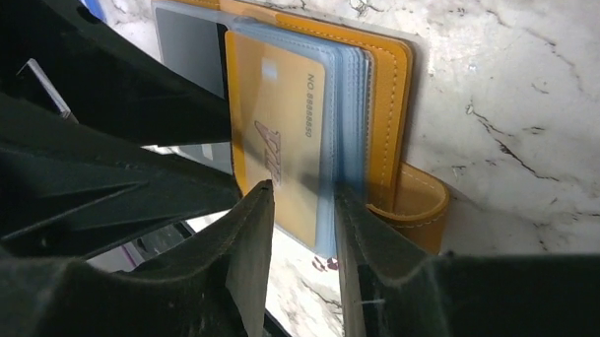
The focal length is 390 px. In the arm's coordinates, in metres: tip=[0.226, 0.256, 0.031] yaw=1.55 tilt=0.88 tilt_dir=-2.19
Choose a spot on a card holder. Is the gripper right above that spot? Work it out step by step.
Card holder: at (408, 198)
Where the gripper would land: (311, 185)
Gap right in the picture: about 0.036 m
Gap up in the picture: about 0.005 m, after correcting for the viewing angle (in raw pixels, the point is below the landing spot)
Picture right, in the arm's axes = (cos(yaw), sin(yaw)) = (cos(1.55), sin(1.55)) = (0.021, 1.000)
Picture up, in the arm's axes = (-sin(yaw), cos(yaw)) = (-1.000, 0.021)
Move = gap right * picture right + gap up * picture up = 0.036 * (0.021, 1.000) + 0.005 * (-1.000, 0.021) = (-0.004, 0.036) m
New position = tip + move = (0.226, 0.256) + (-0.004, 0.036) = (0.222, 0.292) m
Distance to move = sqrt((-0.004)^2 + 0.036^2) = 0.036 m
Lined up (within 0.02 m)? 0.036 >= 0.02, so no
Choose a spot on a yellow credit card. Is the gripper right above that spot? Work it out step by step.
Yellow credit card: at (274, 83)
Where the gripper would land: (311, 185)
Gap right in the picture: about -0.018 m
Gap up in the picture: about 0.039 m
Picture right, in the arm's axes = (cos(yaw), sin(yaw)) = (cos(1.55), sin(1.55)) = (0.021, 1.000)
Picture up, in the arm's axes = (-sin(yaw), cos(yaw)) = (-1.000, 0.021)
Move = gap right * picture right + gap up * picture up = -0.018 * (0.021, 1.000) + 0.039 * (-1.000, 0.021) = (-0.039, -0.017) m
New position = tip + move = (0.226, 0.256) + (-0.039, -0.017) = (0.187, 0.239) m
Distance to move = sqrt((-0.039)^2 + (-0.017)^2) = 0.043 m
Lined up (within 0.02 m)? 0.043 >= 0.02, so no
